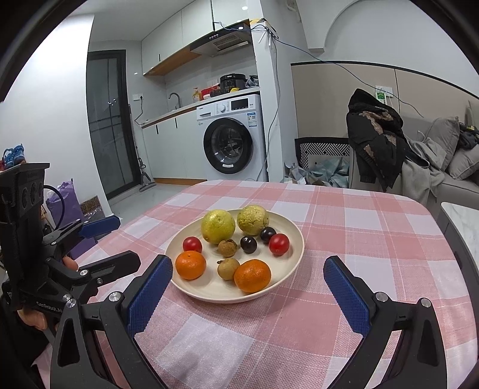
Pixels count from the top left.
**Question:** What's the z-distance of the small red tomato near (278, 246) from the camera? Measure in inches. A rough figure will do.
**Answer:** 9 in, roughly.

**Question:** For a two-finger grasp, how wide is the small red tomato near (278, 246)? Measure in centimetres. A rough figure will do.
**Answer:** 3 cm or so.

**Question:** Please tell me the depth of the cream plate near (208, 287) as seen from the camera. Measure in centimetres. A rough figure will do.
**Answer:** Roughly 21 cm from the viewpoint.

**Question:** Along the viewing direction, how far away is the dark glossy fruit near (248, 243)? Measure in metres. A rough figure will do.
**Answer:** The depth is 0.25 m.

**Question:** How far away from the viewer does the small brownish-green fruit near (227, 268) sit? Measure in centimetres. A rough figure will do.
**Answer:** Approximately 21 cm.

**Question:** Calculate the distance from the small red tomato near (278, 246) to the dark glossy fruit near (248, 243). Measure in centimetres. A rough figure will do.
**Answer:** Around 4 cm, point to point.

